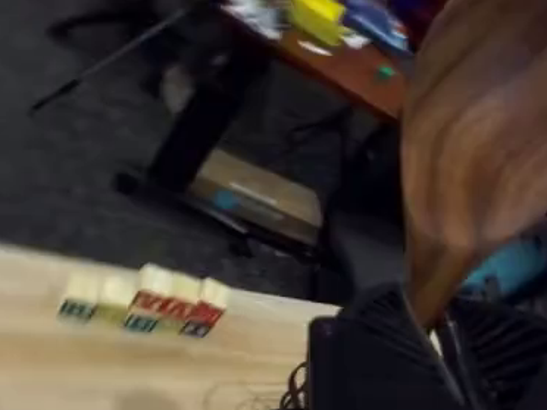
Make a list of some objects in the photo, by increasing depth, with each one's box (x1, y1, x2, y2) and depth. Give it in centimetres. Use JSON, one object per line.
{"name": "wooden letter block", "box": [59, 275, 100, 322], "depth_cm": 49.1}
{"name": "wooden letter block", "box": [134, 265, 172, 313], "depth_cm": 51.0}
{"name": "wooden letter block", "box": [94, 276, 137, 326], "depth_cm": 51.4}
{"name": "wooden letter block", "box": [159, 272, 201, 322], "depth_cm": 52.4}
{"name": "wooden letter block", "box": [124, 312, 159, 334], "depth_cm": 52.8}
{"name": "brown wooden desk", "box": [116, 10, 407, 256], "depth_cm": 165.7}
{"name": "brown cardboard box", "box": [190, 150, 322, 245], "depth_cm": 202.0}

